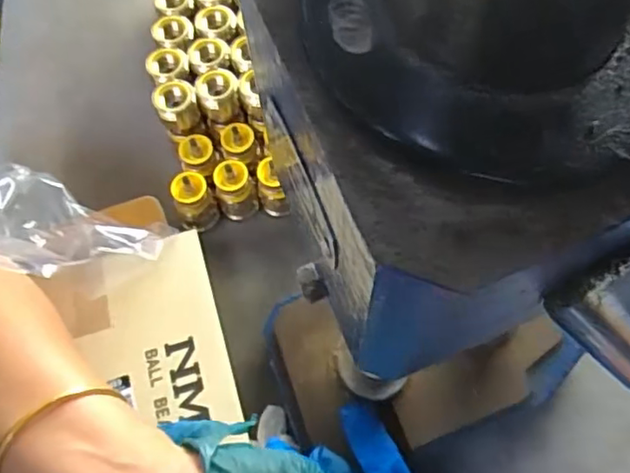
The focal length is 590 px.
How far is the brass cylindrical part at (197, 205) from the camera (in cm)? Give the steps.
Edge pixels: (181, 171), (206, 230)
Real span ≈ 4.9 cm
Apparent span = √((206 - 181)² + (230 - 171)²) = 64 px
Distance = focal length × real span / apparent span = 590 × 4.9 / 64 = 45.2 cm
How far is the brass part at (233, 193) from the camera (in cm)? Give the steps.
Edge pixels: (223, 160), (247, 219)
Real span ≈ 4.9 cm
Apparent span = √((247 - 223)² + (219 - 160)²) = 64 px
Distance = focal length × real span / apparent span = 590 × 4.9 / 64 = 45.2 cm
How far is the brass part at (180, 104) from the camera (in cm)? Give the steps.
Edge pixels: (168, 80), (185, 135)
Real span ≈ 4.4 cm
Apparent span = √((185 - 168)² + (135 - 80)²) = 58 px
Distance = focal length × real span / apparent span = 590 × 4.4 / 58 = 44.8 cm
